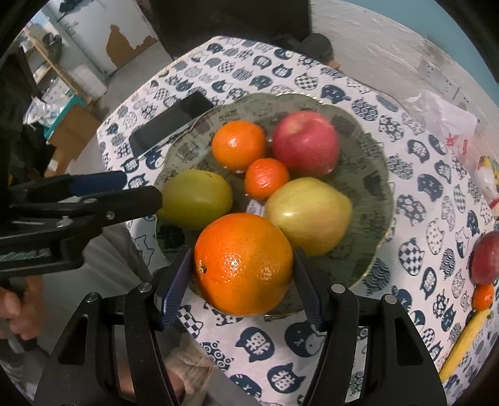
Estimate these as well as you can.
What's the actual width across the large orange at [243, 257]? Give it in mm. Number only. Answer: 54
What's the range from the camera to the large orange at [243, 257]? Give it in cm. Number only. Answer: 9.3
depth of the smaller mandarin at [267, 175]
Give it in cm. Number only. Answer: 17.9
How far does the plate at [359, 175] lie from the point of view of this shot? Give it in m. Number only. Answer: 0.198
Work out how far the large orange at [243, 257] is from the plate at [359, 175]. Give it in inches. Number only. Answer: 7.3
